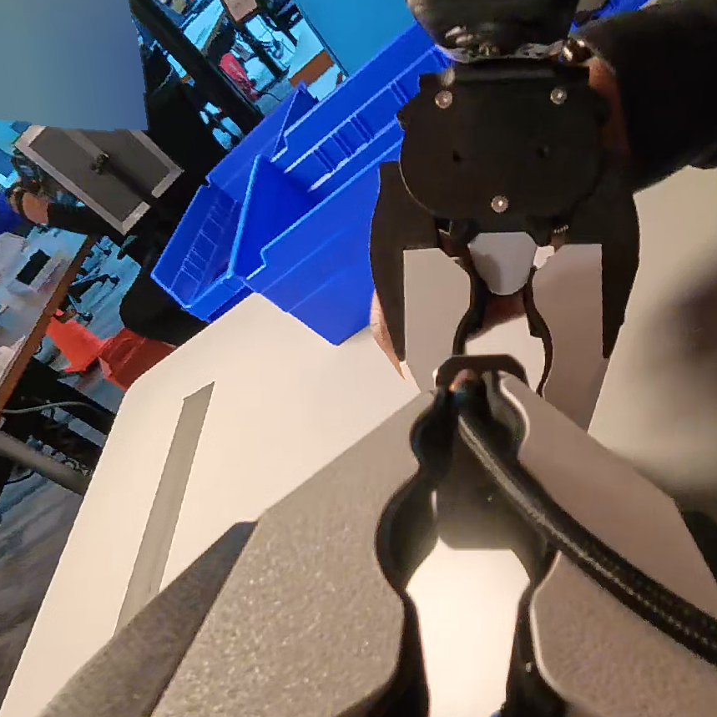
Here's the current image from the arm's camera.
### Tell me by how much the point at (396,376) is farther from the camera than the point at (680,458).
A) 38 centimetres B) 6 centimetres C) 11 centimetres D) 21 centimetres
D

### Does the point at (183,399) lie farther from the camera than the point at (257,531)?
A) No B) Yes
B

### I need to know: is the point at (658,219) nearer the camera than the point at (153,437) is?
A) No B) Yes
B

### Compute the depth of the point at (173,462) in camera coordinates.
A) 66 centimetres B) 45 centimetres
A

